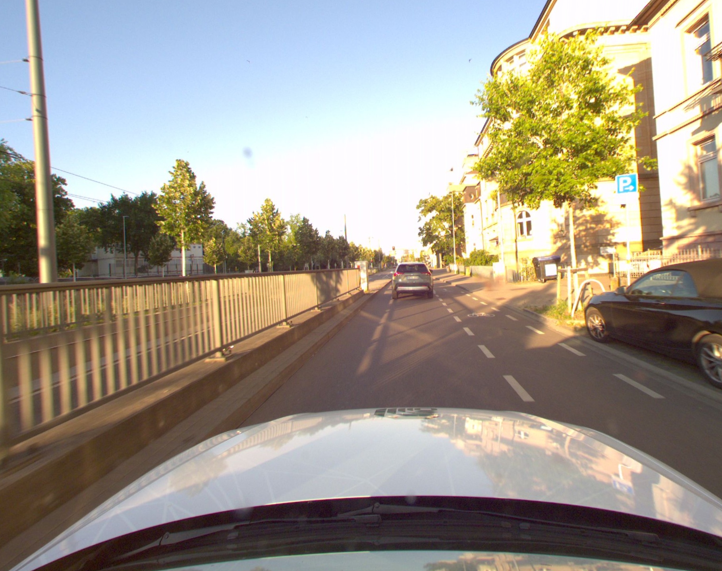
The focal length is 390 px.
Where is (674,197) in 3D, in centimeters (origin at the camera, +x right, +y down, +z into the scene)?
(1090, -300, 1217)

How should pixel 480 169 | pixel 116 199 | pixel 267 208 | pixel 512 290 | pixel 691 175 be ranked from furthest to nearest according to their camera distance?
pixel 116 199 → pixel 267 208 → pixel 512 290 → pixel 691 175 → pixel 480 169

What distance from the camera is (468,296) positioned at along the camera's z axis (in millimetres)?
17944

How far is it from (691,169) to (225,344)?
14508 millimetres

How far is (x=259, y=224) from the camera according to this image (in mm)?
26654

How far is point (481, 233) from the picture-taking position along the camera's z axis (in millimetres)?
49822

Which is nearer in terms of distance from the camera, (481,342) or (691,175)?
(481,342)

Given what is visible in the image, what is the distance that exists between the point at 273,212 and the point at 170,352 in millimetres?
24356

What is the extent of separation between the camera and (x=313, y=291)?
9.55 m

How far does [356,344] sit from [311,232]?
29.9 m

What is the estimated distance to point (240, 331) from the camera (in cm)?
543

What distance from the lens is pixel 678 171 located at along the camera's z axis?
38.9ft

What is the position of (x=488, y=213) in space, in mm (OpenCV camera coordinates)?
(15212, -8497, 44238)

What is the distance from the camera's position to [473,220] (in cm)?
5226

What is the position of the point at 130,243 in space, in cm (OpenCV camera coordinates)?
(-3650, -689, 6563)

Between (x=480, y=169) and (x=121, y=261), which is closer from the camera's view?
(x=480, y=169)

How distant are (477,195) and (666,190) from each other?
1539 inches

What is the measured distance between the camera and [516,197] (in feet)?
33.2

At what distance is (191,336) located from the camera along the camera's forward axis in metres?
4.35

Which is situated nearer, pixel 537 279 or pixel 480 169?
pixel 480 169

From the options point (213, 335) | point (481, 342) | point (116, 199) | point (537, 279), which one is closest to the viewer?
point (213, 335)

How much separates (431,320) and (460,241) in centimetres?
5454

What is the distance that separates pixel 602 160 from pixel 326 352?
866cm
